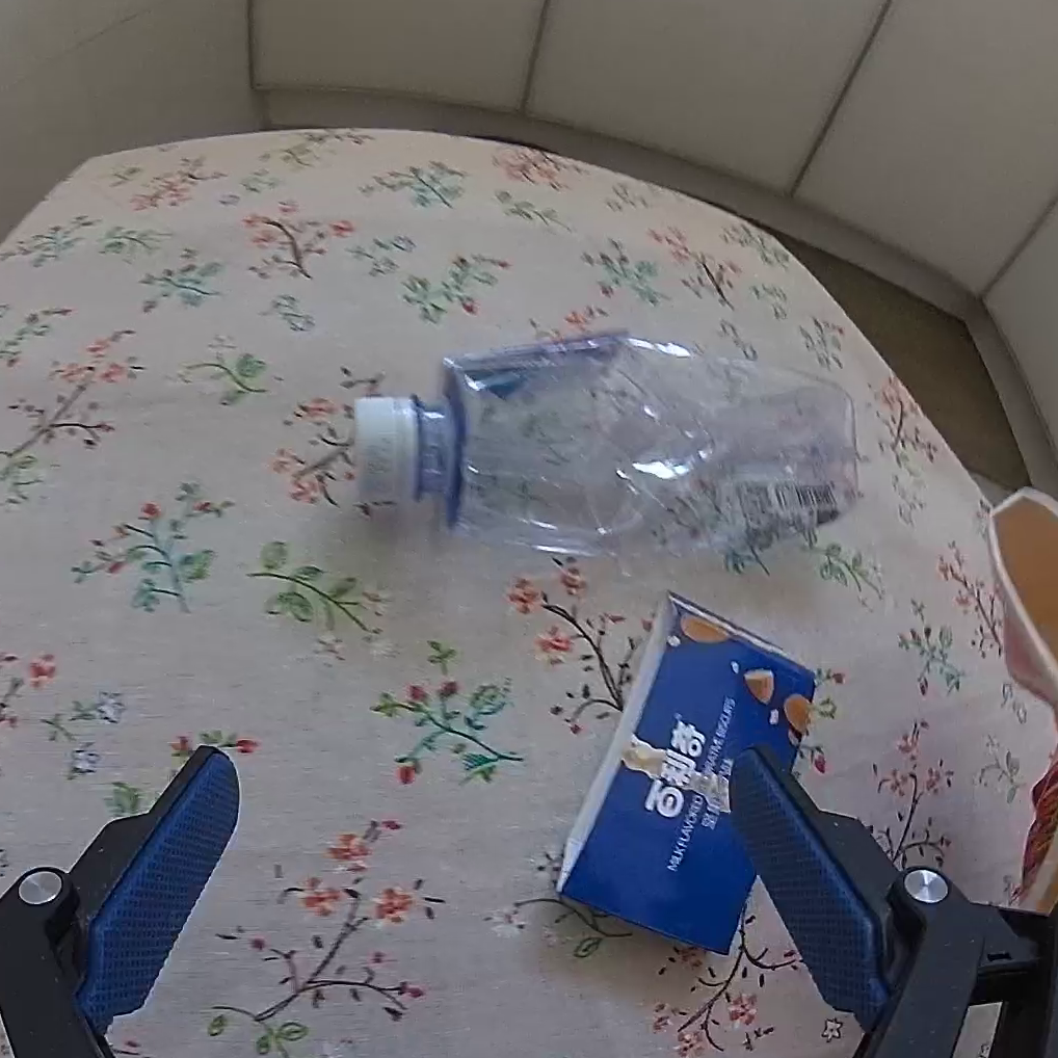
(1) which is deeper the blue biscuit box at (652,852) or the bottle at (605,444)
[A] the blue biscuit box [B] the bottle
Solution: [B]
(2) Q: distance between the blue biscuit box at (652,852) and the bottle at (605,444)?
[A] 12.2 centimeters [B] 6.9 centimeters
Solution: [A]
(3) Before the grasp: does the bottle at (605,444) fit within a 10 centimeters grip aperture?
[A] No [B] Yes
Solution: [B]
